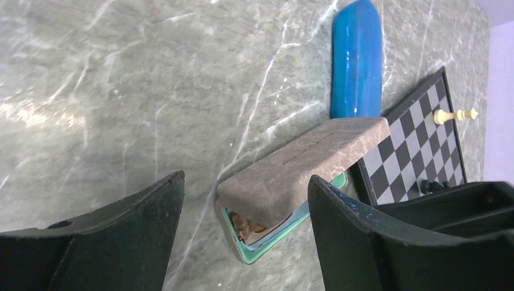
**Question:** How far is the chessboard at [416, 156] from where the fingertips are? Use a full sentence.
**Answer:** The separation between the fingertips and the chessboard at [416, 156] measures 36.3 cm.

